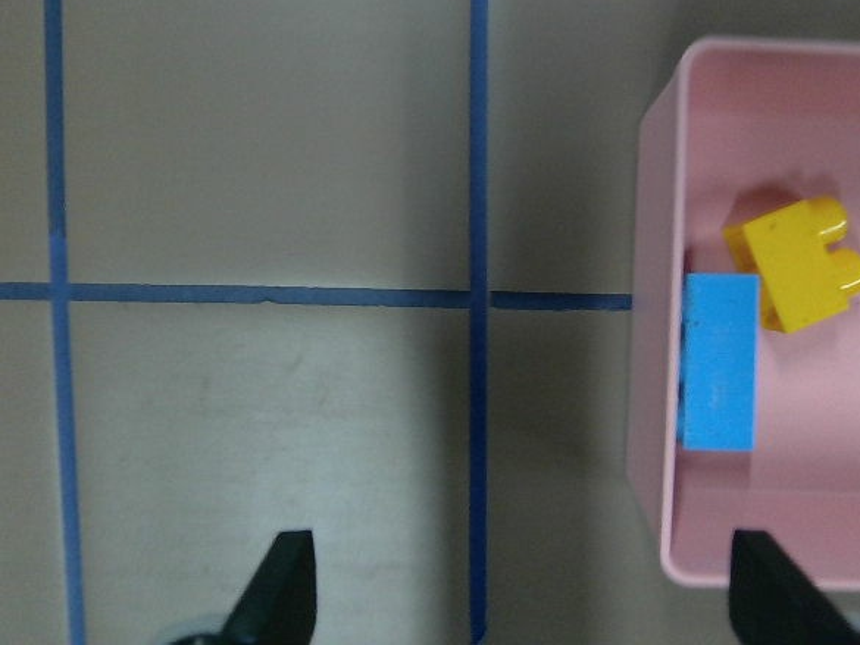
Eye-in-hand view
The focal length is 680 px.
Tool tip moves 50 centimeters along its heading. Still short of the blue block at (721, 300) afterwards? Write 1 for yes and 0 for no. 0
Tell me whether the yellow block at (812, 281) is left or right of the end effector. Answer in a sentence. The lateral correction needed for the yellow block at (812, 281) is to the right.
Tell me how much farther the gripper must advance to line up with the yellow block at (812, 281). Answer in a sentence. Measured along the approach axis, the fingertips are short of the yellow block at (812, 281) by 0.216 meters.
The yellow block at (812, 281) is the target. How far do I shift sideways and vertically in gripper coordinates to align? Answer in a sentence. To line the gripper up with the yellow block at (812, 281) in its own frame, it should move 0.169 meters right and 0.041 meters up.
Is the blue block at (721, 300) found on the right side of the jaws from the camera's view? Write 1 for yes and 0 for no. 1
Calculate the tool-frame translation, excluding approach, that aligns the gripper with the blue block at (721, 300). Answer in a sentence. To center the blue block at (721, 300) on the tool axis, the gripper moves 0.118 meters right and 0.031 meters up.
